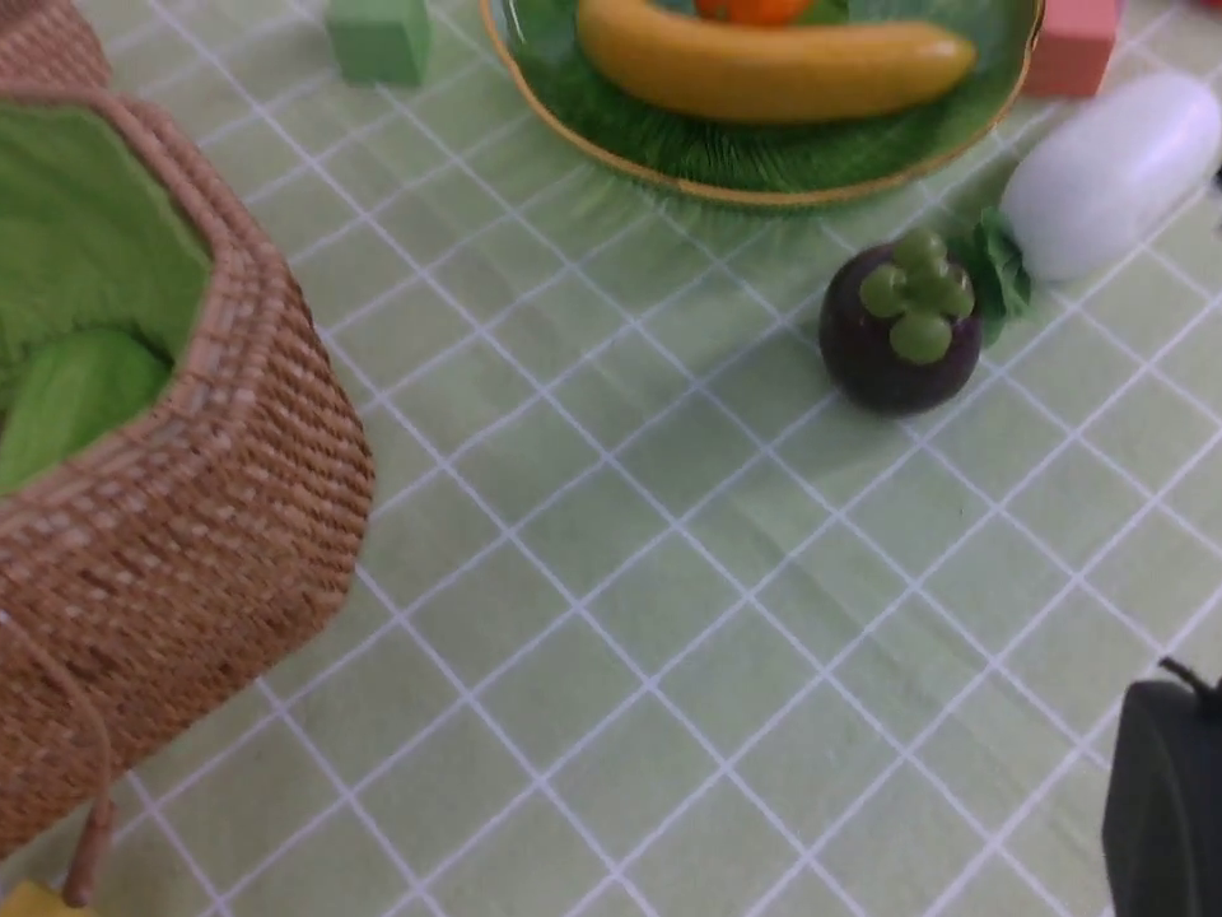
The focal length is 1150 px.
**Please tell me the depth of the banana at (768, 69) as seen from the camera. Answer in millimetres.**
484 mm

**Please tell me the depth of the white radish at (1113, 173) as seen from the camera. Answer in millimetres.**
477 mm

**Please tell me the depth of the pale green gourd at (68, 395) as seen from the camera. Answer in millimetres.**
376 mm

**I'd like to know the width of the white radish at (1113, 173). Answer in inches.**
2.3 in

